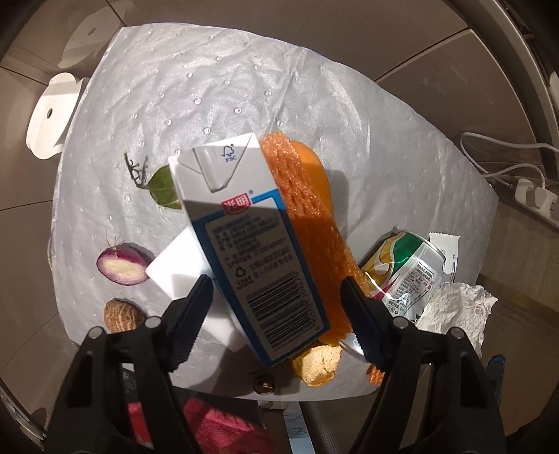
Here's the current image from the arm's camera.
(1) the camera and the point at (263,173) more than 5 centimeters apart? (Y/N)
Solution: Y
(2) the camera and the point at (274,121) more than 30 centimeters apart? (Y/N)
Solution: N
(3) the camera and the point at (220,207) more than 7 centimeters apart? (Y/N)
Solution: Y
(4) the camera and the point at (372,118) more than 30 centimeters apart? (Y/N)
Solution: N
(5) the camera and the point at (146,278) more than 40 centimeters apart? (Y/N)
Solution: N
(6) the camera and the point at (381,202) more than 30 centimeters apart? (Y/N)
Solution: N
